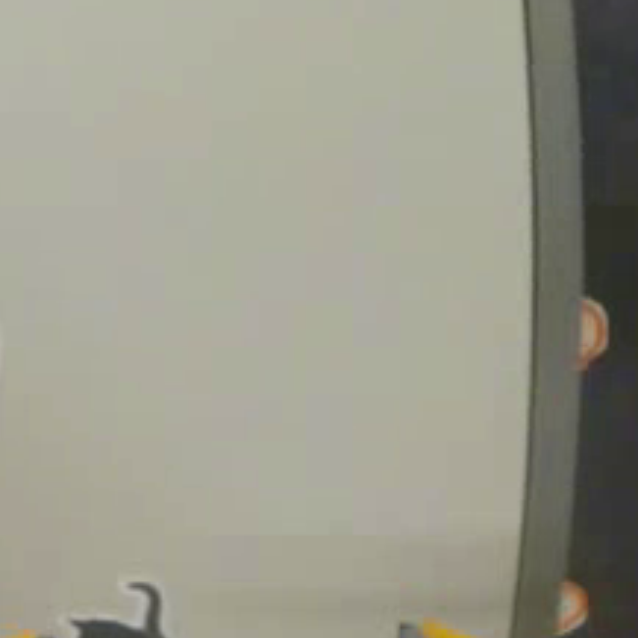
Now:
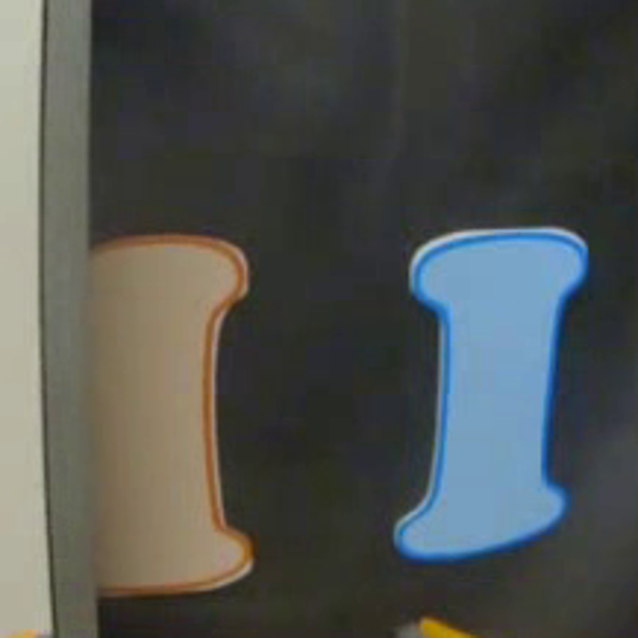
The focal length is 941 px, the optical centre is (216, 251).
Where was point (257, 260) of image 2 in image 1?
[615, 315]
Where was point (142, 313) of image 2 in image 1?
hidden
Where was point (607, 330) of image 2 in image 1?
out of view
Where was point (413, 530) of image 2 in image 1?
out of view
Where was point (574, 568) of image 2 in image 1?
out of view
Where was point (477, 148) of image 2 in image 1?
out of view
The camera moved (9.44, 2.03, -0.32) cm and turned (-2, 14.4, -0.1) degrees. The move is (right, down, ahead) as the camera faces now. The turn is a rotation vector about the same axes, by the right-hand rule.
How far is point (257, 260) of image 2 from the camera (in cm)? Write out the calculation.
Same point in image 1: (615, 315)
Lens distortion: too large to triangulate
Estimated depth ≈ 70.1 cm
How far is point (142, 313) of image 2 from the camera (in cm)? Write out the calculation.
Same point in image 1: hidden, so can't triangulate
Estimated depth ≈ 68.9 cm
